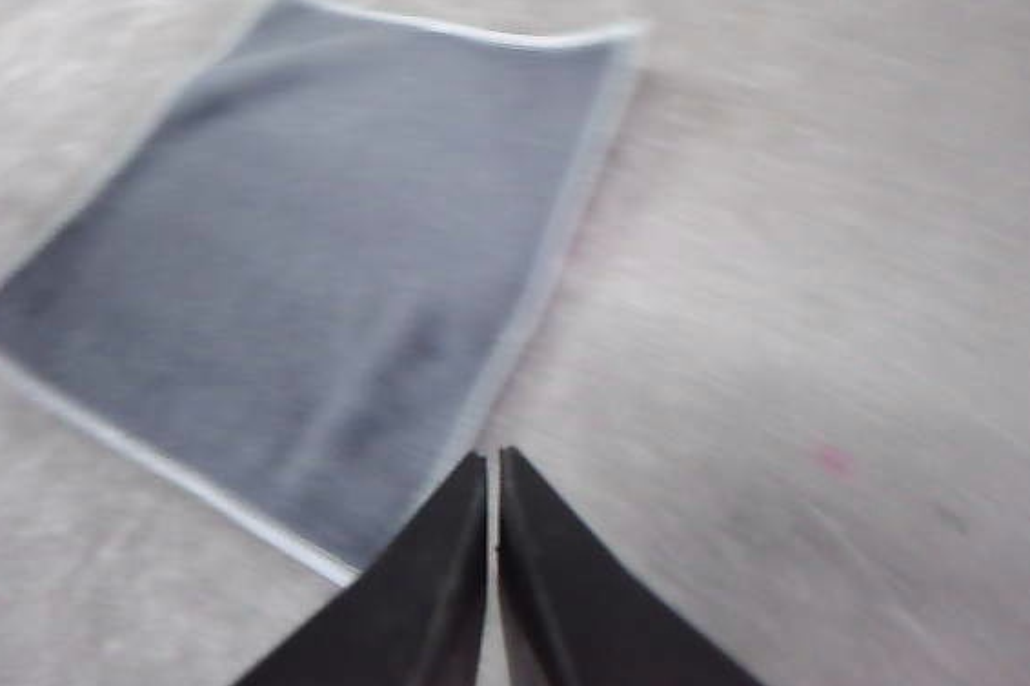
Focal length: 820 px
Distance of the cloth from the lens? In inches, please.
~13.9 inches.
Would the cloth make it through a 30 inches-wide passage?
Yes.
